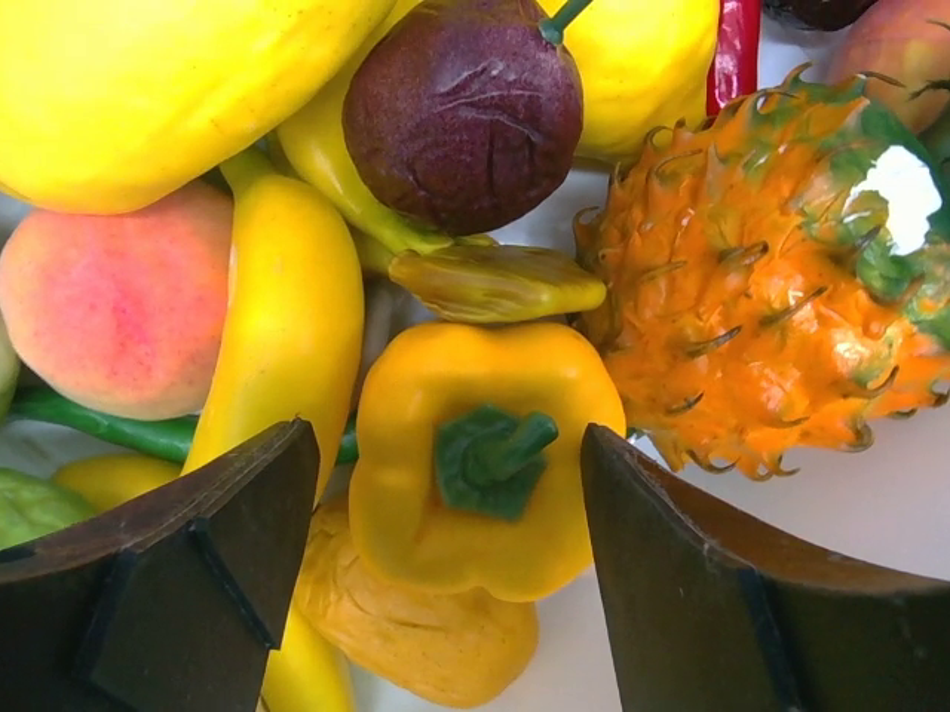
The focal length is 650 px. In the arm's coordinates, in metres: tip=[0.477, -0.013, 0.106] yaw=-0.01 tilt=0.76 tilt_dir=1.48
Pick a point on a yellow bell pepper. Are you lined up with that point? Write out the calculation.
Yellow bell pepper: pixel (486, 396)
Spot straight below the gripper: (445, 434)
Error right in the image ≈ 0.009 m
Error up in the image ≈ 0.008 m
Image right, in the arm's axes = (cos(yaw), sin(yaw)) = (cos(-0.01), sin(-0.01)) = (1.000, -0.010)
Image up, in the arm's axes = (-sin(yaw), cos(yaw)) = (0.010, 1.000)
Move = error right × image right + error up × image up = 0.009 × (1.000, -0.010) + 0.008 × (0.010, 1.000) = (0.009, 0.008) m
Target = tip + move = (0.477, -0.013) + (0.009, 0.008) = (0.486, -0.005) m
Length of the move = √(0.009² + 0.008²) = 0.012 m
Lined up (within 0.02 m)? 0.012 < 0.02, so yes
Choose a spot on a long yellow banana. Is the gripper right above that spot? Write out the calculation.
Long yellow banana: pixel (288, 359)
Spot straight below the gripper: (445, 434)
Error right in the image ≈ -0.037 m
Error up in the image ≈ 0.017 m
Image right, in the arm's axes = (cos(yaw), sin(yaw)) = (cos(-0.01), sin(-0.01)) = (1.000, -0.010)
Image up, in the arm's axes = (-sin(yaw), cos(yaw)) = (0.010, 1.000)
Move = error right × image right + error up × image up = -0.037 × (1.000, -0.010) + 0.017 × (0.010, 1.000) = (-0.037, 0.017) m
Target = tip + move = (0.477, -0.013) + (-0.037, 0.017) = (0.440, 0.004) m
Length of the move = √((-0.037)² + 0.017²) = 0.041 m
Lined up (within 0.02 m)? 0.041 ≥ 0.02, so no
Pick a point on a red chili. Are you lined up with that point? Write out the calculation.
Red chili: pixel (734, 66)
Spot straight below the gripper: (445, 434)
Error right in the image ≈ 0.091 m
Error up in the image ≈ 0.101 m
Image right, in the arm's axes = (cos(yaw), sin(yaw)) = (cos(-0.01), sin(-0.01)) = (1.000, -0.010)
Image up, in the arm's axes = (-sin(yaw), cos(yaw)) = (0.010, 1.000)
Move = error right × image right + error up × image up = 0.091 × (1.000, -0.010) + 0.101 × (0.010, 1.000) = (0.092, 0.100) m
Target = tip + move = (0.477, -0.013) + (0.092, 0.100) = (0.569, 0.087) m
Length of the move = √(0.092² + 0.100²) = 0.136 m
Lined up (within 0.02 m)? 0.136 ≥ 0.02, so no
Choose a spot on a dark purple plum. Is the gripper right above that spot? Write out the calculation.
Dark purple plum: pixel (463, 104)
Spot straight below the gripper: (445, 434)
Error right in the image ≈ 0.004 m
Error up in the image ≈ 0.072 m
Image right, in the arm's axes = (cos(yaw), sin(yaw)) = (cos(-0.01), sin(-0.01)) = (1.000, -0.010)
Image up, in the arm's axes = (-sin(yaw), cos(yaw)) = (0.010, 1.000)
Move = error right × image right + error up × image up = 0.004 × (1.000, -0.010) + 0.072 × (0.010, 1.000) = (0.005, 0.072) m
Target = tip + move = (0.477, -0.013) + (0.005, 0.072) = (0.482, 0.059) m
Length of the move = √(0.005² + 0.072²) = 0.072 m
Lined up (within 0.02 m)? 0.072 ≥ 0.02, so no
